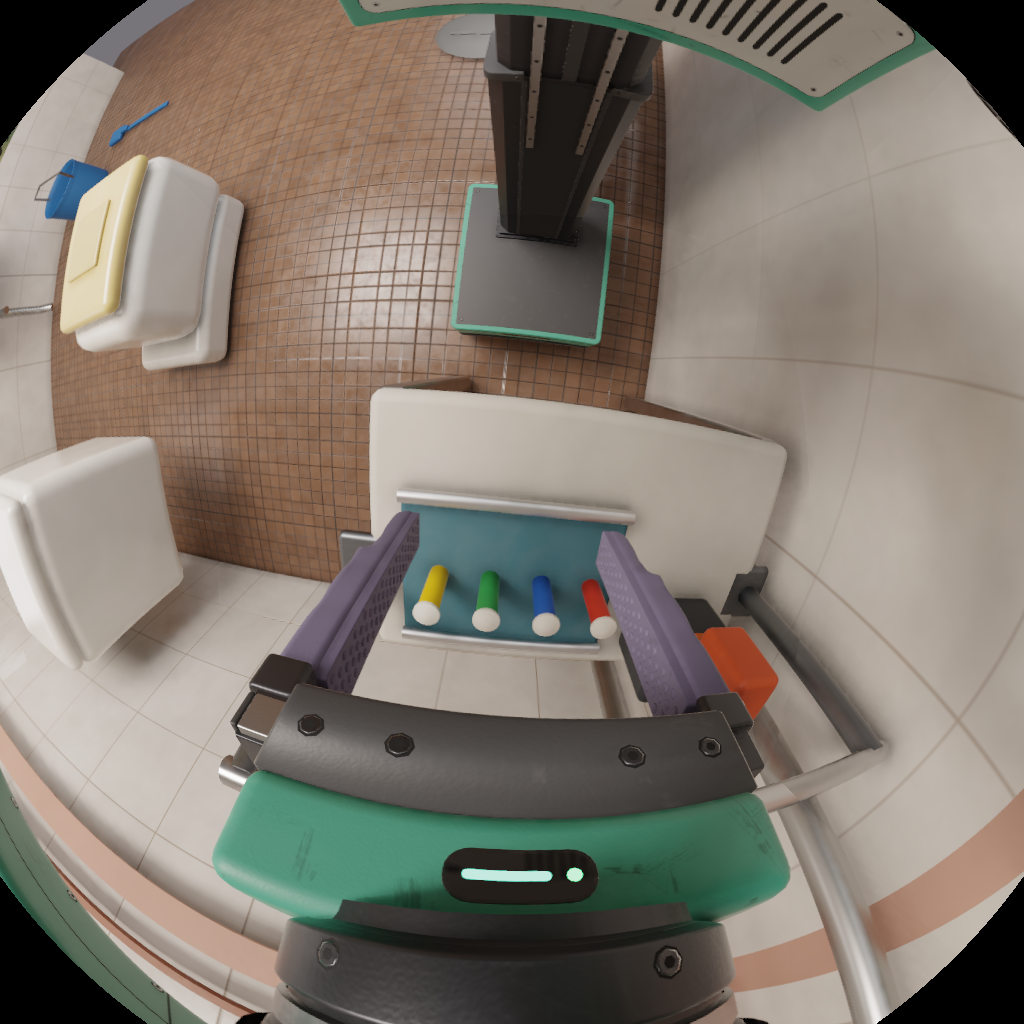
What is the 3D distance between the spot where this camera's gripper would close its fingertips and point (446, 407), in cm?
31.2

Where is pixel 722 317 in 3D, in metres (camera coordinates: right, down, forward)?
(0.474, -0.438, 0.684)

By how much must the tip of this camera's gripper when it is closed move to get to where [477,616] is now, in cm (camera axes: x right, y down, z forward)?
(-3.8, 10.7, 25.0)

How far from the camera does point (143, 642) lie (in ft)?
2.800

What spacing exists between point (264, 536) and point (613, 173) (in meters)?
1.954

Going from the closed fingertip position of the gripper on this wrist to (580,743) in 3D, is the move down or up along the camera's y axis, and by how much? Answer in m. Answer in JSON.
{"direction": "down", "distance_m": 0.026}

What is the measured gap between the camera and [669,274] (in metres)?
0.956

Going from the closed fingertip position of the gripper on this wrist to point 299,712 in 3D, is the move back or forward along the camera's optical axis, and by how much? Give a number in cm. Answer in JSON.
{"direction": "back", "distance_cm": 11.8}

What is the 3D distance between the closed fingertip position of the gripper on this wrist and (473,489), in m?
0.313

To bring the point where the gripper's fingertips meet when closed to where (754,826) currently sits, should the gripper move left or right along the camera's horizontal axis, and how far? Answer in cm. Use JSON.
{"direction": "right", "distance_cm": 3.7}

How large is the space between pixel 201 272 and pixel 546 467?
1389 millimetres

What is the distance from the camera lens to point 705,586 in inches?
20.88

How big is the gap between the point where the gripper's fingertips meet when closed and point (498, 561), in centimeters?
33.8

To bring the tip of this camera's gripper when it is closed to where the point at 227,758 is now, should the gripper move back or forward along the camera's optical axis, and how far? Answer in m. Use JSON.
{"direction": "forward", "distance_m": 0.023}

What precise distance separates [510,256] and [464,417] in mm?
671

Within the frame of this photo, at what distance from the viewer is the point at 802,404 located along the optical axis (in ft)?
1.494

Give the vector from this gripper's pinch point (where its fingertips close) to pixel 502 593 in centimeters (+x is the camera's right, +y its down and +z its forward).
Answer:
(-1.2, 10.2, 35.1)

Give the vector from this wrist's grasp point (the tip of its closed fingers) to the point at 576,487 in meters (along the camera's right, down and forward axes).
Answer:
(0.082, -0.043, 0.305)

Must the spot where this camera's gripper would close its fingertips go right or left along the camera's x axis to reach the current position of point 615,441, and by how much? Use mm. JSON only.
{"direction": "right", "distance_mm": 129}

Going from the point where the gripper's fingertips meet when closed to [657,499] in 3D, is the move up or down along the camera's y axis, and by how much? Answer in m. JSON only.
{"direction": "up", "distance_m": 0.029}
